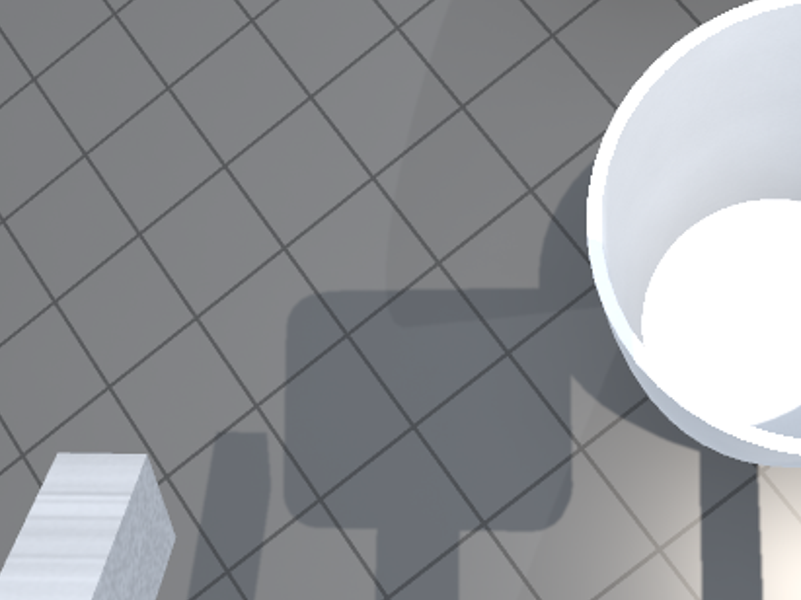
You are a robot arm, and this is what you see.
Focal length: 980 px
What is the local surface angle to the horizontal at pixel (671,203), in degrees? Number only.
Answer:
86
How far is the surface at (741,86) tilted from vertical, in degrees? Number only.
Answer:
1
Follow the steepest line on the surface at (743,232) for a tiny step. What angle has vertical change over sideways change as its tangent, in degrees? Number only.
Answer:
0
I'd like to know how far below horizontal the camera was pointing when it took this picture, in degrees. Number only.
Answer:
70
